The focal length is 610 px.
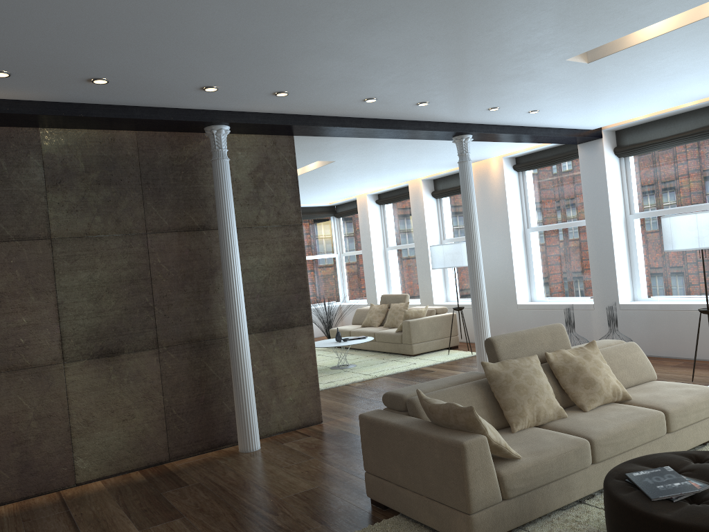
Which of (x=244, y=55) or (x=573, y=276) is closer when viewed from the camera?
(x=244, y=55)

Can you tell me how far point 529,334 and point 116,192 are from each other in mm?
3571

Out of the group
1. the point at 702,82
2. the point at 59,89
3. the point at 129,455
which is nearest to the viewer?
the point at 59,89

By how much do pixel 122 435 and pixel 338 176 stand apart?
5787 millimetres

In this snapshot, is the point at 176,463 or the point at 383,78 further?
the point at 176,463

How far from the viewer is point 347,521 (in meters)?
3.74

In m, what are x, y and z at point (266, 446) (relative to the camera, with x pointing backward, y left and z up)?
(-5.55, 0.80, -1.63)

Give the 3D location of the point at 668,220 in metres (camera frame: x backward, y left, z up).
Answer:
(-6.25, -3.20, 0.46)

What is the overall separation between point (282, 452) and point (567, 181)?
610 centimetres

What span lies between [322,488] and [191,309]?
2083mm

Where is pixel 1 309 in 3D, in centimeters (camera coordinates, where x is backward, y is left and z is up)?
(-473, 272, -33)

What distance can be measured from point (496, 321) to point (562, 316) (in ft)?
4.43

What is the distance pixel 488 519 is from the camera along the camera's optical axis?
3.20m

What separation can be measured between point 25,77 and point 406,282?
9.28m

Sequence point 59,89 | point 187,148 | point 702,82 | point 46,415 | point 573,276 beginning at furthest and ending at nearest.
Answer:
1. point 573,276
2. point 702,82
3. point 187,148
4. point 46,415
5. point 59,89

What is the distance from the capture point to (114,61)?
3.93 meters

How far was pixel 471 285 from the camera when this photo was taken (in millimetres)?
7045

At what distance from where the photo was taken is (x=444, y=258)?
9205 millimetres

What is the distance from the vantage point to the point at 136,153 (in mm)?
5337

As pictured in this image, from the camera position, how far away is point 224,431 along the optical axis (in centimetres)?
562

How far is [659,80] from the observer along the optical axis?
5.80 metres

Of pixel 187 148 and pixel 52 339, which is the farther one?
pixel 187 148

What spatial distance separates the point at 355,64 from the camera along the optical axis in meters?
4.45
